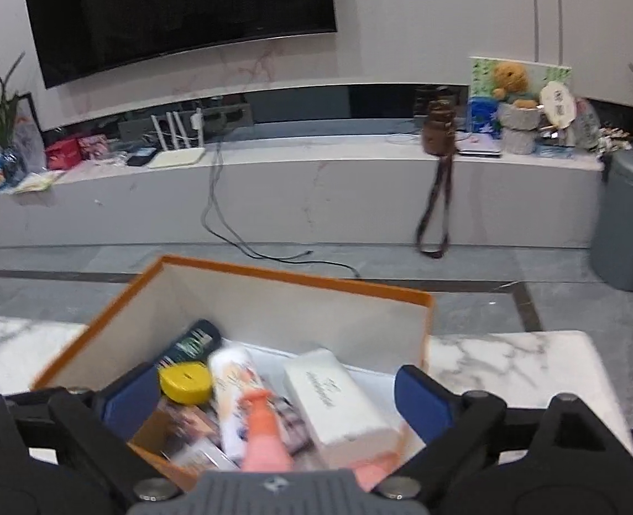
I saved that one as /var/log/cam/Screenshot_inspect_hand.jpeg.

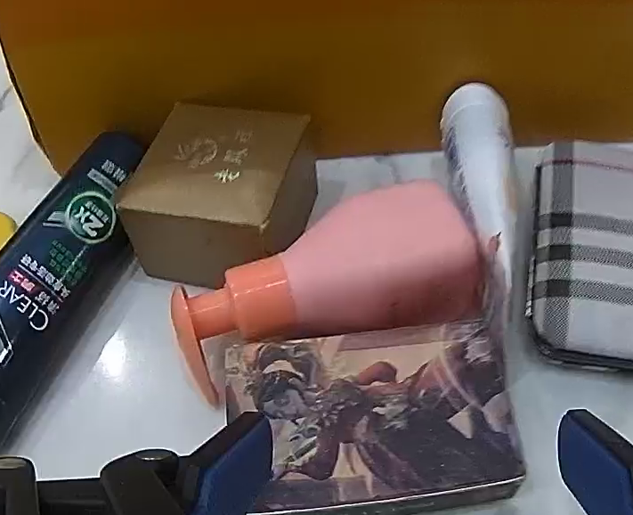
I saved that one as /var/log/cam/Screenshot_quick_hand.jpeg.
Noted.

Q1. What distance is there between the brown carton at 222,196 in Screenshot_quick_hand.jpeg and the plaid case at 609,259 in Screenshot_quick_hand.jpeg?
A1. around 0.14 metres

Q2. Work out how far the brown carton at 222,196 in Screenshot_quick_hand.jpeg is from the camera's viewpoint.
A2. around 0.22 metres

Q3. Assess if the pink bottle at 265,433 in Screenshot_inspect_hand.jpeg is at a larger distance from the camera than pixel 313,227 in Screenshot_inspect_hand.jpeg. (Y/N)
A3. N

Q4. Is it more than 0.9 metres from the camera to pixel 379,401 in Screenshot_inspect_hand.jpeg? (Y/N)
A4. N

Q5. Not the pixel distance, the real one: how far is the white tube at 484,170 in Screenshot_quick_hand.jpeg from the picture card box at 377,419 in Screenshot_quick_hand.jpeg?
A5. around 0.09 metres

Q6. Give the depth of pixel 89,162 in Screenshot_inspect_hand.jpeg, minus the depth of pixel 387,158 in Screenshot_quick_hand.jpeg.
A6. 1.27 metres

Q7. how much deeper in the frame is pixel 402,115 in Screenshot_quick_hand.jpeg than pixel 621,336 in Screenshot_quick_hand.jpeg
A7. around 0.07 metres

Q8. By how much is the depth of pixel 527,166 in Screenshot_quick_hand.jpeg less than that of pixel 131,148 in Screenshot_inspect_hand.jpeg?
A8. 1.25 metres

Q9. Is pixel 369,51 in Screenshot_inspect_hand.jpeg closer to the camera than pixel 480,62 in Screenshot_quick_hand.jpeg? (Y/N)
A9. N

